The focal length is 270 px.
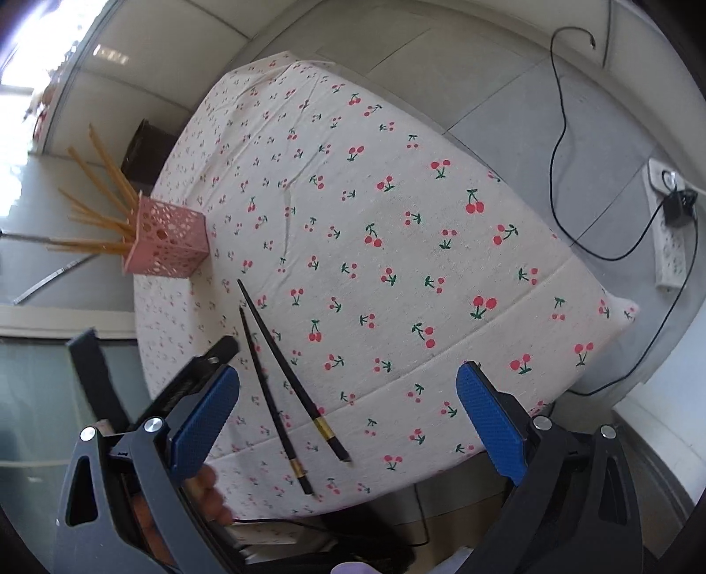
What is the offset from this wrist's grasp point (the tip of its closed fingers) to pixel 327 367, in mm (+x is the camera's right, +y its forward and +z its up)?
(-17, 78, -23)

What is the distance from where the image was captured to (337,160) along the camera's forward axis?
215 millimetres

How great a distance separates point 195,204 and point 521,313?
0.41 metres

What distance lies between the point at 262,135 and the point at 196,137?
8.27 inches

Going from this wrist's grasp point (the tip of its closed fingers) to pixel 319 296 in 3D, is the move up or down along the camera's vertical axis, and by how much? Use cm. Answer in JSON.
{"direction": "up", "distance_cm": 3.3}

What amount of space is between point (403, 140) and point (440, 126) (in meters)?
0.34

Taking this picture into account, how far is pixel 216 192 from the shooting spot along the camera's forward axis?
1.024 feet

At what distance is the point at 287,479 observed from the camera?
0.23m

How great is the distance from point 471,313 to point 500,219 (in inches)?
2.47

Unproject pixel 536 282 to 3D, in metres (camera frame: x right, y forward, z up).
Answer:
(0.113, 0.135, 0.006)

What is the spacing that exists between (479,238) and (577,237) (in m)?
0.32

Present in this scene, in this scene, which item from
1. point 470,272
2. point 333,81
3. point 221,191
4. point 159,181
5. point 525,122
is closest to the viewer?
point 470,272

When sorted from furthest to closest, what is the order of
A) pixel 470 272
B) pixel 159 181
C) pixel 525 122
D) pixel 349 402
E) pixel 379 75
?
1. pixel 379 75
2. pixel 159 181
3. pixel 525 122
4. pixel 349 402
5. pixel 470 272

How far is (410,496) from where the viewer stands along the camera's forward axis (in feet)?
1.46

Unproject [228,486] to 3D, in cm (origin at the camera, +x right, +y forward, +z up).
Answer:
(-16.7, 28.0, -27.2)

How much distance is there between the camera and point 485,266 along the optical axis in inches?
6.02

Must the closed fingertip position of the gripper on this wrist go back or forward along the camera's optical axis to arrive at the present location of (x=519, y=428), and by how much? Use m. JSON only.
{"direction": "back", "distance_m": 0.066}

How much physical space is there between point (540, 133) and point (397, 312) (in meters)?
0.45

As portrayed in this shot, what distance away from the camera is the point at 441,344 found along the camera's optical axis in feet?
0.54

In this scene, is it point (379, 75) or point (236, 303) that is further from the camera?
point (379, 75)

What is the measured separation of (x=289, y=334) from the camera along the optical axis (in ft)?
0.75

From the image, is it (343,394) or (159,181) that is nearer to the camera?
(343,394)

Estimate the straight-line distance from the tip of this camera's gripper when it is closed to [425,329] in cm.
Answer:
6.6

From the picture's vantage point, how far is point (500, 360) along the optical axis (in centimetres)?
14.4

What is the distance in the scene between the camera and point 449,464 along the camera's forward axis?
0.15m

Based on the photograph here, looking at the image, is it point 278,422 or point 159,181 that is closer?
point 278,422

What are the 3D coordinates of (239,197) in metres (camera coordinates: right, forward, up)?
(-0.126, 0.283, 0.109)
